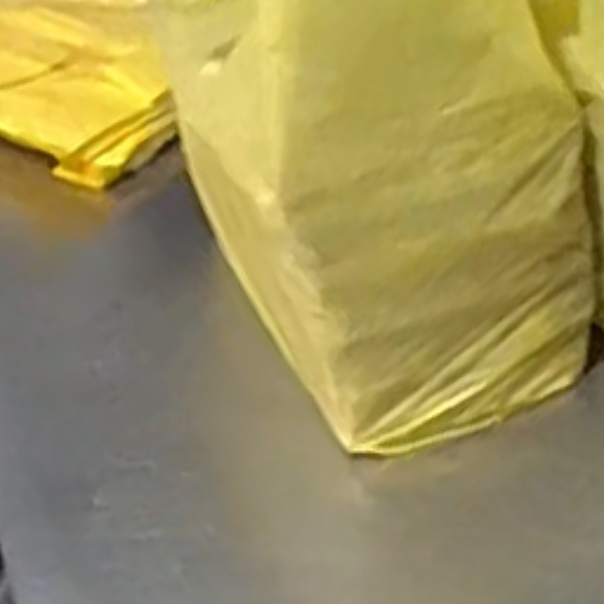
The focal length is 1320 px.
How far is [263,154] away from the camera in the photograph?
601 mm

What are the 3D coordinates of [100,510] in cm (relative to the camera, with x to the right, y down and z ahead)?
(-10.3, 10.7, 69.2)

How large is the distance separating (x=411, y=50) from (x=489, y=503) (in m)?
0.227

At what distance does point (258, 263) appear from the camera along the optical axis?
61.9cm

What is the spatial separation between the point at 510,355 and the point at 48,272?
1.152 ft

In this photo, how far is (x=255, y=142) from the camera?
0.605 m

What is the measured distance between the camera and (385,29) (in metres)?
0.554

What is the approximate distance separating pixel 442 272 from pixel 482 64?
10.2 cm

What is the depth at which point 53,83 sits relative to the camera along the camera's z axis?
901 mm

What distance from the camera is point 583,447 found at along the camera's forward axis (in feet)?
2.163

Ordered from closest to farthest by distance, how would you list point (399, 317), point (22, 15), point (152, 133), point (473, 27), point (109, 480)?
1. point (473, 27)
2. point (399, 317)
3. point (109, 480)
4. point (152, 133)
5. point (22, 15)

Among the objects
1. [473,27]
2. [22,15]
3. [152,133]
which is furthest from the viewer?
[22,15]

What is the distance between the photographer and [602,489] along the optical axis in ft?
2.091

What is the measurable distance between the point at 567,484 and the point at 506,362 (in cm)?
6.7

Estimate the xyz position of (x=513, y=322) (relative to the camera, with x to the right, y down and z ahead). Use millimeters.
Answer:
(104, 10, 643)

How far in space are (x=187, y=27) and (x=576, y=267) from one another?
0.748ft

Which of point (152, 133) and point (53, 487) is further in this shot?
point (152, 133)

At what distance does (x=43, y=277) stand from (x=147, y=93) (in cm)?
14.1

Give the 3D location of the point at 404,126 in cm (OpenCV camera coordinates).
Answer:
(4.5, -7.7, 57.2)

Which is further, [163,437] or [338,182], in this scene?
[163,437]

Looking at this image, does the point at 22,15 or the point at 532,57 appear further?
the point at 22,15

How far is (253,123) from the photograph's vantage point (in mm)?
602

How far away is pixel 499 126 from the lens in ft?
1.916
